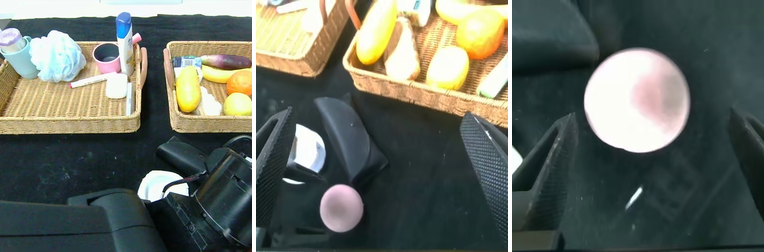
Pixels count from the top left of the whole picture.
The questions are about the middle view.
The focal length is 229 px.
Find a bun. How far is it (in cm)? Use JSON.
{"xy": [342, 206], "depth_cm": 33.8}
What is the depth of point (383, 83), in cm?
38.6
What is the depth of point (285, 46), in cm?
55.5
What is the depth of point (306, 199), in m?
0.399
